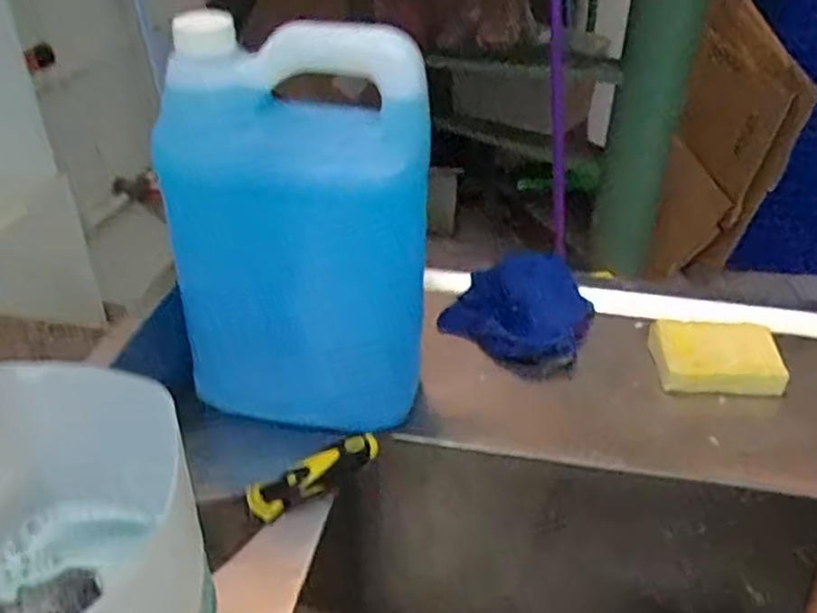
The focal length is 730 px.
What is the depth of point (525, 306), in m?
0.687
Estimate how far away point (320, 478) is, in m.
0.545
